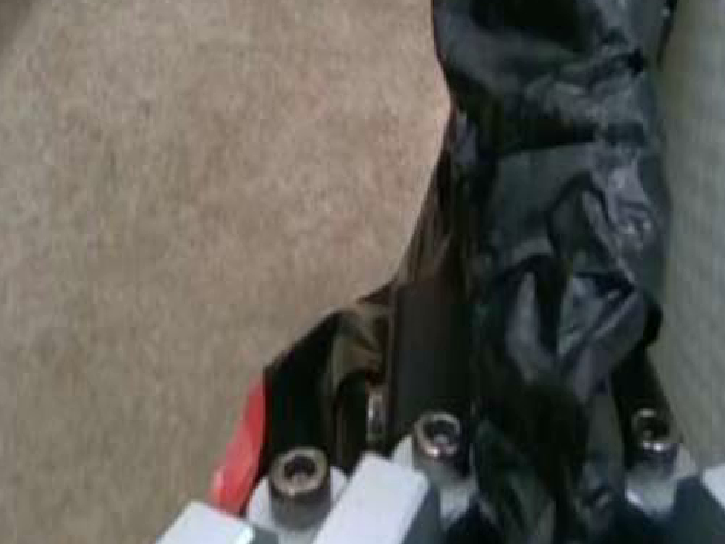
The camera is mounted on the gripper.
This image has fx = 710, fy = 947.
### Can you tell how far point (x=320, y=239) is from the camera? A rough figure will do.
52 centimeters

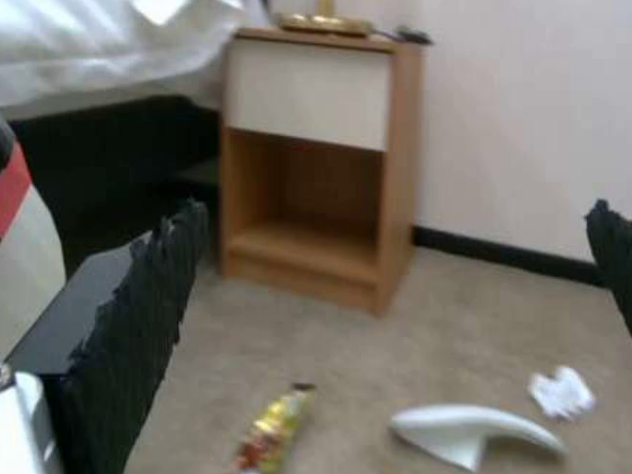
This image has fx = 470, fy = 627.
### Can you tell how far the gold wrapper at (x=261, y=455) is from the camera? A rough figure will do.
66 centimeters

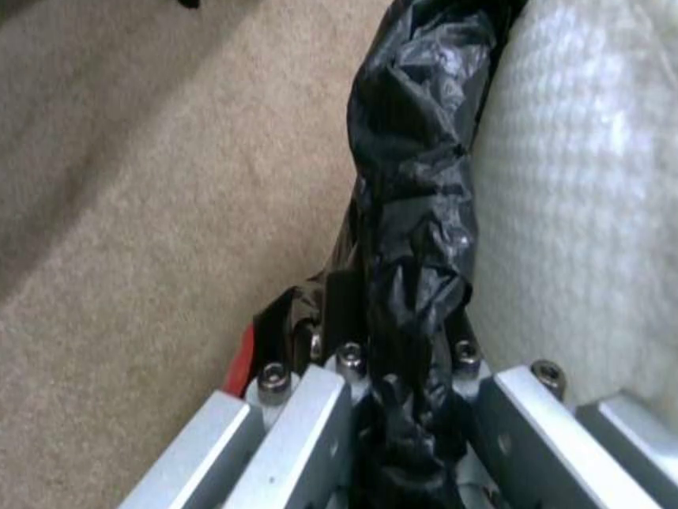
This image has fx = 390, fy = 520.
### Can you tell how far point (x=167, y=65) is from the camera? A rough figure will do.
45 centimeters

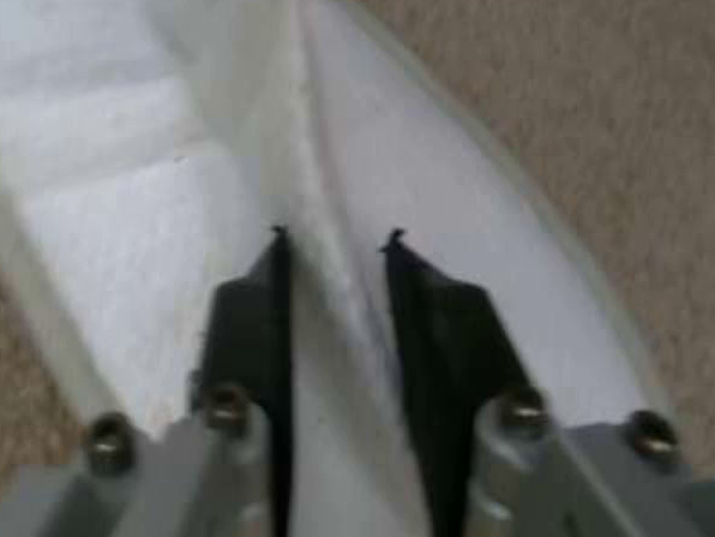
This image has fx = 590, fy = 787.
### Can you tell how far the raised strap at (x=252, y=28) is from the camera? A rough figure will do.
15 centimeters

